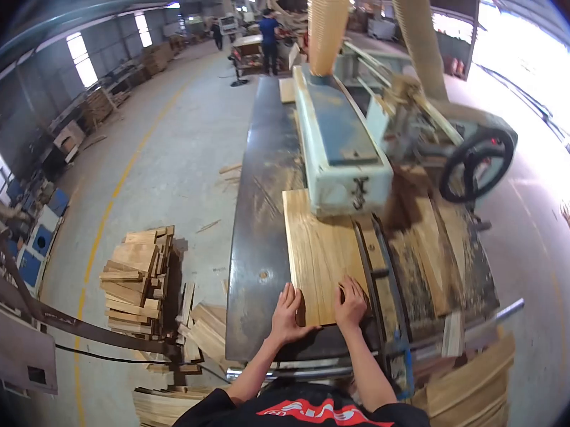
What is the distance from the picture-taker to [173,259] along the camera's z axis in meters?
1.57

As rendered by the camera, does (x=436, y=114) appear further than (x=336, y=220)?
No

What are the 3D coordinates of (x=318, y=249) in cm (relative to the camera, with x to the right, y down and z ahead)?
(10.9, 11.5, 69.5)

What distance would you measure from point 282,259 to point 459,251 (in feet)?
2.15

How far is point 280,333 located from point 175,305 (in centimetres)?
126.4

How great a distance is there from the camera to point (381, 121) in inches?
23.27

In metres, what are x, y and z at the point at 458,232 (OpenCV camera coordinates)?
(0.678, 0.071, 0.659)

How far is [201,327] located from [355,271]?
1149mm

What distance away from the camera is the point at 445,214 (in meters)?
0.71

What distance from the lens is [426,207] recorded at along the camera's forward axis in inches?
28.26

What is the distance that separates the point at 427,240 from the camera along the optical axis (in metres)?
0.65

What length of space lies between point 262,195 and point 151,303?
987 millimetres

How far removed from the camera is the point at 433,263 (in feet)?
1.95

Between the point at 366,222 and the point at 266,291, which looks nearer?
the point at 266,291

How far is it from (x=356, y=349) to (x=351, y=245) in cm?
33.5

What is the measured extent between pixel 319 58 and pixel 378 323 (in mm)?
971

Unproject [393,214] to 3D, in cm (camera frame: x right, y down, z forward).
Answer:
(41.2, 0.4, 76.4)

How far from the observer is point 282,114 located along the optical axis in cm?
123.8

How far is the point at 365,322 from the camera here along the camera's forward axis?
0.55 meters

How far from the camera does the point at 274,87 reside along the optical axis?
1478 millimetres

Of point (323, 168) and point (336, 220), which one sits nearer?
point (323, 168)
